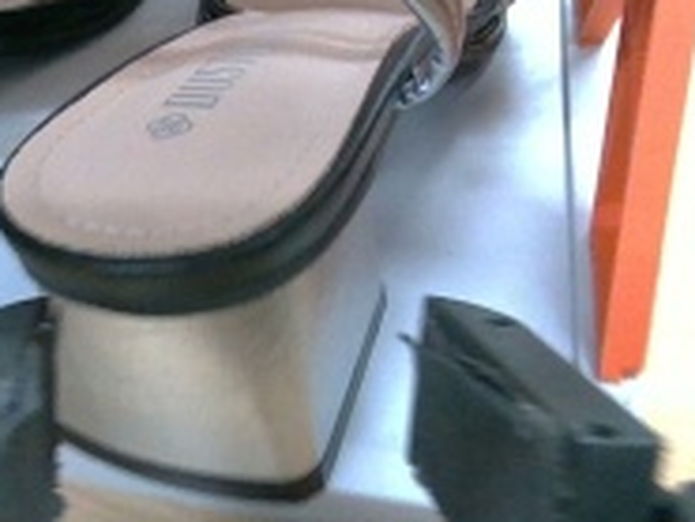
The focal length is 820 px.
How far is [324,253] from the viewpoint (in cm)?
10.8

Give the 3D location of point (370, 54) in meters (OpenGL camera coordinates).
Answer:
(0.003, 0.038, -0.157)

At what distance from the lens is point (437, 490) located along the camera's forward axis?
9.7 cm

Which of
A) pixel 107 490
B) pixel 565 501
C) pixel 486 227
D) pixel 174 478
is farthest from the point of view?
pixel 486 227

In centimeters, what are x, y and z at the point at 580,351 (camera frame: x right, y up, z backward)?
(4.1, -1.7, -16.0)

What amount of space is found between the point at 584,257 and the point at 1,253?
126 mm

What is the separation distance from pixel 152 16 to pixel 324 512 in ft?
0.59

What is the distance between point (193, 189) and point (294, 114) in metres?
0.03

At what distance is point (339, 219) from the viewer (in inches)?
4.05

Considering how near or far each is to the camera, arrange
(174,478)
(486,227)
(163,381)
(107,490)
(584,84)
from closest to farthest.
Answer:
(163,381)
(174,478)
(107,490)
(486,227)
(584,84)

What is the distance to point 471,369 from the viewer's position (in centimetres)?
9.1

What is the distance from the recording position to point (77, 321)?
3.77 inches

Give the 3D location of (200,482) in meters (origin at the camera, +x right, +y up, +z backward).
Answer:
(-0.023, -0.036, -0.129)

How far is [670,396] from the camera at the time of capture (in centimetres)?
16.5

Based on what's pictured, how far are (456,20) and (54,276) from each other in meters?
0.10

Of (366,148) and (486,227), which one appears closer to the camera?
(366,148)

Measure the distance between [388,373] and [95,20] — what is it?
16.2cm

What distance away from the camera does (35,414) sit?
0.254 ft

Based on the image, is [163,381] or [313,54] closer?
[163,381]

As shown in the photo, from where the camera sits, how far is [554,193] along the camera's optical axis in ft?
0.63

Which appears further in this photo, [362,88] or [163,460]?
[362,88]

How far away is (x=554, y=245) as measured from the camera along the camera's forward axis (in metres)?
0.18
